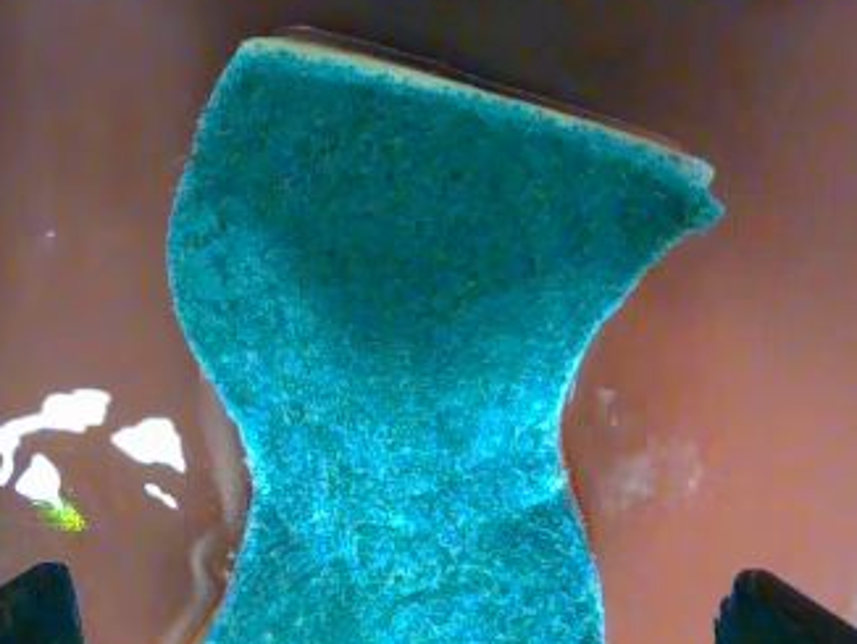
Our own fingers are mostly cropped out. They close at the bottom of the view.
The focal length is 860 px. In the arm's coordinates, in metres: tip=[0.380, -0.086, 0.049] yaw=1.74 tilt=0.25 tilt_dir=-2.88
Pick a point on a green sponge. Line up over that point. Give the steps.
Green sponge: at (427, 222)
Going straight down, the gripper lands at: (398, 504)
Offset right in the image: about 0.004 m
Offset up in the image: about 0.041 m
Image right, in the arm's axes = (cos(yaw), sin(yaw)) = (cos(1.74), sin(1.74)) = (-0.168, 0.986)
Image up, in the arm's axes = (-sin(yaw), cos(yaw)) = (-0.986, -0.168)
Move = offset right * image right + offset up * image up = 0.004 * (-0.168, 0.986) + 0.041 * (-0.986, -0.168) = (-0.041, -0.003) m
Target = tip + move = (0.380, -0.086) + (-0.041, -0.003) = (0.339, -0.089) m
Length of the move = sqrt((-0.041)^2 + (-0.003)^2) = 0.041 m
Lined up to begin with (within 0.02 m)? 0.041 >= 0.02, so no
